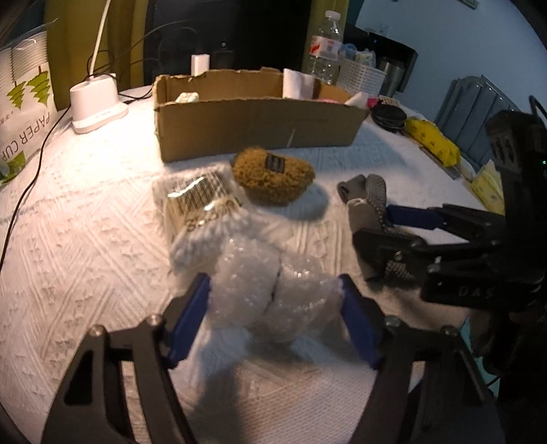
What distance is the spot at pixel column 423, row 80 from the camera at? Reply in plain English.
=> From the lens, the spot at pixel column 423, row 80 is about 132.3 centimetres away.
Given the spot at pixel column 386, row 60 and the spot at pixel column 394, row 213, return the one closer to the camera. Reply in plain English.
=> Depth-wise, of the spot at pixel column 386, row 60 and the spot at pixel column 394, row 213, the nearer is the spot at pixel column 394, row 213.
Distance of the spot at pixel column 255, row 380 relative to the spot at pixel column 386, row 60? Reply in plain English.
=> The distance of the spot at pixel column 386, row 60 from the spot at pixel column 255, row 380 is about 74.2 centimetres.
